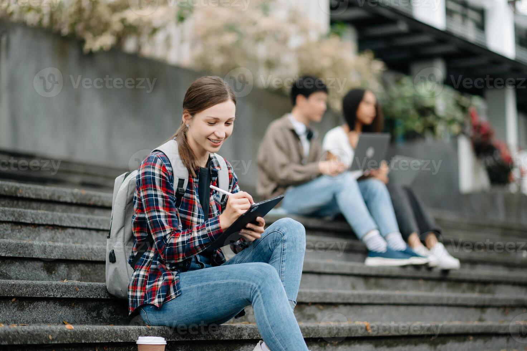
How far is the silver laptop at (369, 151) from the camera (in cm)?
427.3
